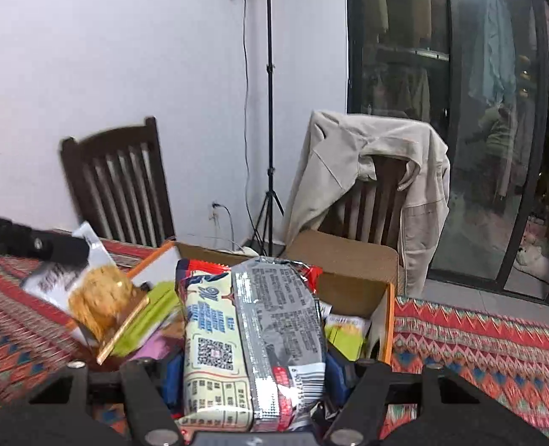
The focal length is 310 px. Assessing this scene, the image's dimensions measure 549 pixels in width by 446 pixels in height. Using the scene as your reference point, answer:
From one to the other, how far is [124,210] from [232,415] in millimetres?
994

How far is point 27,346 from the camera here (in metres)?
0.32

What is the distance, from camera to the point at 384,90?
63.31 inches

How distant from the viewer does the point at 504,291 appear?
1.62 metres

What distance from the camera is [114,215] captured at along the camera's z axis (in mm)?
906

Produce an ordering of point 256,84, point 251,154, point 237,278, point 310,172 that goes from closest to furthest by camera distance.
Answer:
point 237,278 < point 310,172 < point 256,84 < point 251,154

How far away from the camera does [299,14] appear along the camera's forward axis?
1395mm

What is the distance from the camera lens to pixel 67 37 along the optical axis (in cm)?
63.9

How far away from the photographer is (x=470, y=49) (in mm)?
1298

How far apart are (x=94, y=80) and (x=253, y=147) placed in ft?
3.24

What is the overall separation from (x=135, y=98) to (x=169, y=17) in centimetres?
40.0

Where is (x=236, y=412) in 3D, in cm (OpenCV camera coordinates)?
(-1.2, 6.0, 8.7)

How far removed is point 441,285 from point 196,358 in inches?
78.31

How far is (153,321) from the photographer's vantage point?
34.8 centimetres

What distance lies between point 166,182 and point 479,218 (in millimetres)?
1713

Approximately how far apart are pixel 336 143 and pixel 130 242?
30.20 inches

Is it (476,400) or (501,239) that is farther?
(501,239)

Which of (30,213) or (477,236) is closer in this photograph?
(30,213)

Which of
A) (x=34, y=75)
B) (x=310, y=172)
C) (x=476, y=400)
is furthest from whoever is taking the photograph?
(x=310, y=172)

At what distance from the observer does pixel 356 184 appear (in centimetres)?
107.5

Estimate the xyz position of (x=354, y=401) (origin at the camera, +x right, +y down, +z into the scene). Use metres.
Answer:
(0.020, 0.043, 0.066)

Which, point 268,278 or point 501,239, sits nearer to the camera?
point 268,278

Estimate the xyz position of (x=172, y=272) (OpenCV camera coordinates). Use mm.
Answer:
(-154, 72, 453)
